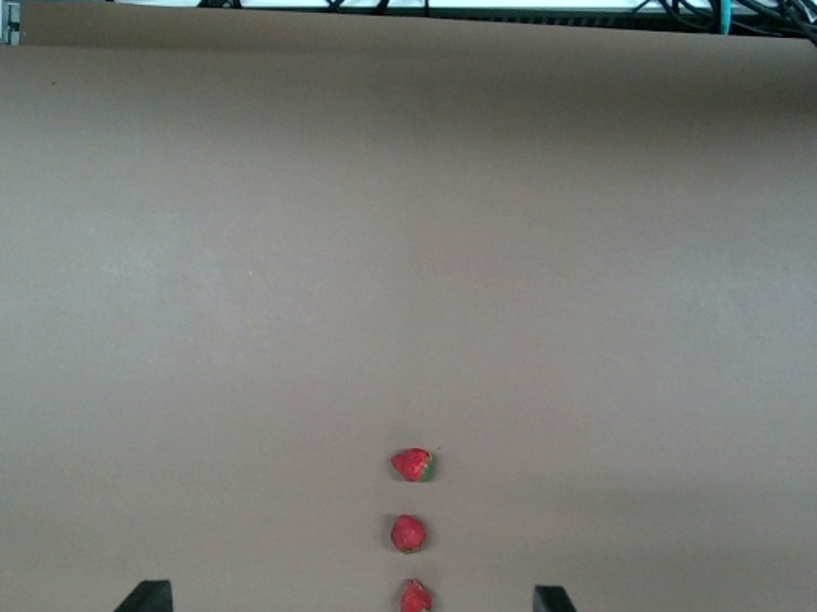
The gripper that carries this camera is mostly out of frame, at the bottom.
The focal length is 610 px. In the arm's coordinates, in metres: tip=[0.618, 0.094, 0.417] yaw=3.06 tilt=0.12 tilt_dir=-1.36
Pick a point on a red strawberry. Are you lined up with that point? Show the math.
Red strawberry: at (414, 462)
Where the gripper would land: (398, 435)
Gap right in the picture ~ 0.015 m
Gap up in the picture ~ -0.023 m
Picture right, in the arm's axes = (cos(yaw), sin(yaw)) = (cos(3.06), sin(3.06)) = (-0.997, 0.082)
Picture up, in the arm's axes = (-sin(yaw), cos(yaw)) = (-0.082, -0.997)
Move = gap right * picture right + gap up * picture up = 0.015 * (-0.997, 0.082) + (-0.023) * (-0.082, -0.997) = (-0.013, 0.024) m
New position = tip + move = (0.618, 0.094) + (-0.013, 0.024) = (0.605, 0.118) m
Length of the move = sqrt((-0.013)**2 + 0.024**2) = 0.027 m
Lined up (within 0.02 m)? 0.027 >= 0.02, so no
